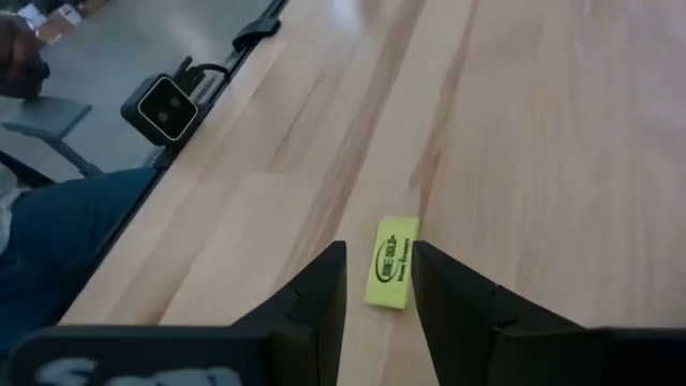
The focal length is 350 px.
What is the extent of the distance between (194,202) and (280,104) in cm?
10.7

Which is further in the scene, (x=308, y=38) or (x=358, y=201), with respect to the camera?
(x=308, y=38)

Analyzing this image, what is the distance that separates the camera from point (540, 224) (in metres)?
0.159

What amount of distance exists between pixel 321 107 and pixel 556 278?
7.72 inches

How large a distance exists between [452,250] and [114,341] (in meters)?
0.153

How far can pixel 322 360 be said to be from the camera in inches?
2.48

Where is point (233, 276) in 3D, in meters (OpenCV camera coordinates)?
(-0.066, 0.048, 0.207)

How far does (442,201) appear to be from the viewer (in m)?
0.185

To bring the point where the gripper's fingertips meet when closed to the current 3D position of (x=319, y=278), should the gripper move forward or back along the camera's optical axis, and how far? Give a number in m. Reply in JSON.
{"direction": "back", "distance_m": 0.031}

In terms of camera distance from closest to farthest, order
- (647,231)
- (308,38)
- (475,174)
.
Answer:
1. (647,231)
2. (475,174)
3. (308,38)

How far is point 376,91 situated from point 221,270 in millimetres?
165

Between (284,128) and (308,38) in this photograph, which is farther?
(308,38)

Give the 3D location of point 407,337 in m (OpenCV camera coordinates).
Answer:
(0.028, 0.062, 0.152)

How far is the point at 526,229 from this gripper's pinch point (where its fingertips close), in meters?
0.090

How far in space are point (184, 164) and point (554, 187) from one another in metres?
0.271

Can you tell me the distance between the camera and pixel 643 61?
0.190 meters

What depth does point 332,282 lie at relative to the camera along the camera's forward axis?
76 mm

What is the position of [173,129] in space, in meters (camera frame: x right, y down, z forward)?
(-0.149, -0.057, 0.300)

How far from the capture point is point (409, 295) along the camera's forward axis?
162mm

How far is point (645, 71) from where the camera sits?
18.5 centimetres

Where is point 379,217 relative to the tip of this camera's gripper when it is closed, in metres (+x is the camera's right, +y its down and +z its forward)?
(0.009, -0.006, 0.085)

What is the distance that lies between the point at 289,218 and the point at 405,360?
0.355 ft

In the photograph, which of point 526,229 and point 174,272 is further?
point 174,272

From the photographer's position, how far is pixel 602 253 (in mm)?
143

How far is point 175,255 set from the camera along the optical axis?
235 millimetres

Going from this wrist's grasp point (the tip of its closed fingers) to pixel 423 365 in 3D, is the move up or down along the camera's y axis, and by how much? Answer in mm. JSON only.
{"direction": "down", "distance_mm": 52}

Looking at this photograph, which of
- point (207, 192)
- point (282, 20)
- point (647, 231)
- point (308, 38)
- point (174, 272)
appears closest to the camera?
point (647, 231)
